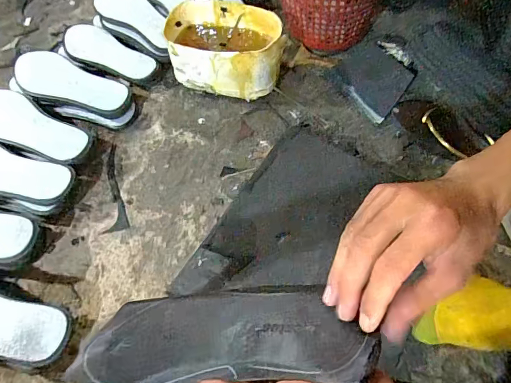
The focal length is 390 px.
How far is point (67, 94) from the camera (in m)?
0.701
